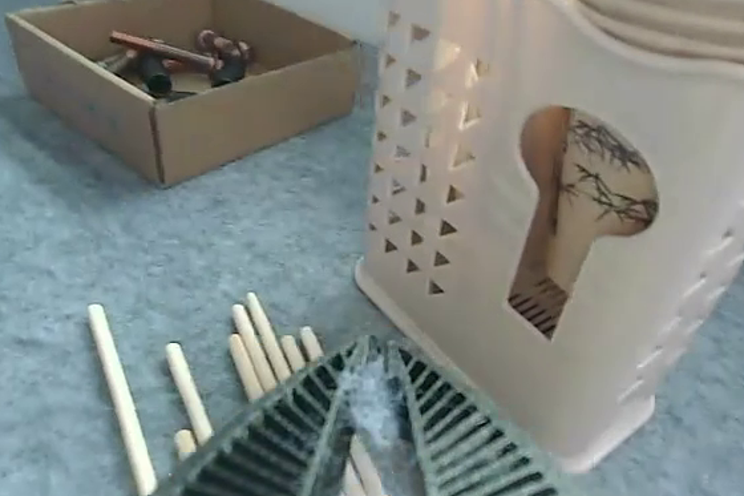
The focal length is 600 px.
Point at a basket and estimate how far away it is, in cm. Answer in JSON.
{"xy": [509, 186], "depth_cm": 19.1}
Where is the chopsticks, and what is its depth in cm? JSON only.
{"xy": [250, 366], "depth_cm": 23.4}
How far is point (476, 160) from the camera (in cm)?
19.8
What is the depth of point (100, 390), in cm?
22.3
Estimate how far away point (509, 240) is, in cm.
19.9
